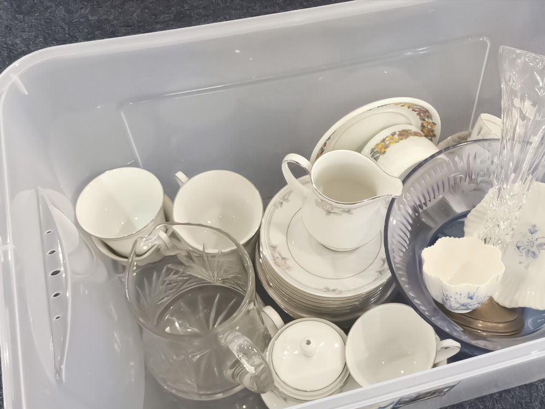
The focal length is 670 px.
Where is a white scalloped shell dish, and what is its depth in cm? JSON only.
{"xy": [535, 250], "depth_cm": 65.4}
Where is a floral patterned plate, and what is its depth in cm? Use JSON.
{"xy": [317, 310], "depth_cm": 68.2}
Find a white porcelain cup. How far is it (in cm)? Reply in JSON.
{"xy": [393, 345], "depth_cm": 67.3}
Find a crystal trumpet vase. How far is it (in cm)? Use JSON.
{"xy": [529, 128], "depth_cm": 61.8}
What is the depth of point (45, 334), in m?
0.575
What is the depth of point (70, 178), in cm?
68.3
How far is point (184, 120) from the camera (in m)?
0.713
